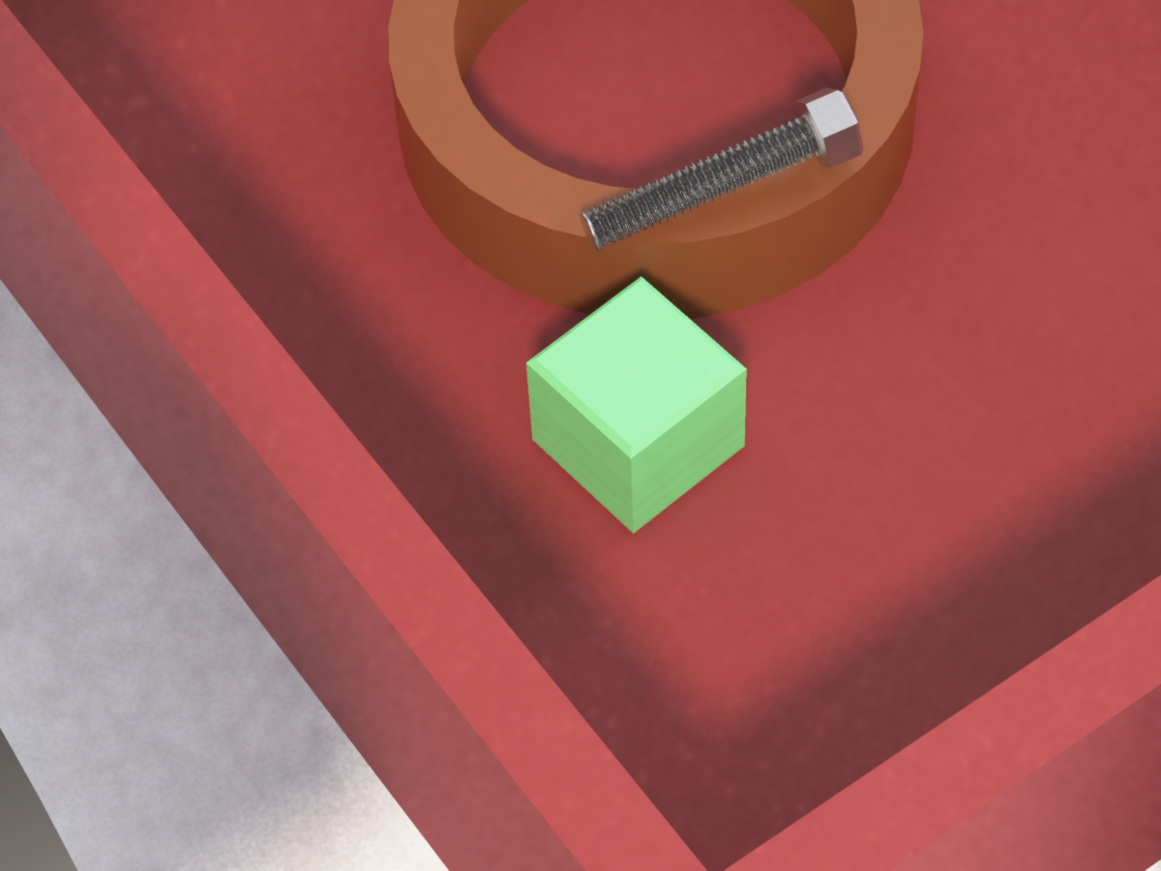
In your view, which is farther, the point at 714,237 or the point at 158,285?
the point at 714,237

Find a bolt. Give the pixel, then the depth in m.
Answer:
(732,169), 0.551 m

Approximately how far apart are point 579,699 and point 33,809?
0.24 metres

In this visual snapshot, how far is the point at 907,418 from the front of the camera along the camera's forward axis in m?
0.56

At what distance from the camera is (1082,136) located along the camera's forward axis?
594 millimetres

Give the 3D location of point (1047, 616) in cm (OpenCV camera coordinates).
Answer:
(8.1, 3.2, 53.7)

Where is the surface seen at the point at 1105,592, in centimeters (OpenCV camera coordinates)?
(9.2, 2.7, 53.9)

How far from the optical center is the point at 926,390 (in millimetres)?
563

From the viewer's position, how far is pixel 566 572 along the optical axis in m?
0.55

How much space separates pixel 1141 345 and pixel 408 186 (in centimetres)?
14.2

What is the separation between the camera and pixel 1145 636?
45.2cm

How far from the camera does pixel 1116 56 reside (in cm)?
60.5

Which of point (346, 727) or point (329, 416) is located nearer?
point (329, 416)

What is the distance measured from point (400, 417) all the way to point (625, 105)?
83 millimetres

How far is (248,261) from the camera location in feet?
1.92

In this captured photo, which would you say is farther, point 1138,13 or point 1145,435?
point 1138,13

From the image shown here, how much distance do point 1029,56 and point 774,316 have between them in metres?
0.08

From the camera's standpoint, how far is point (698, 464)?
547 millimetres
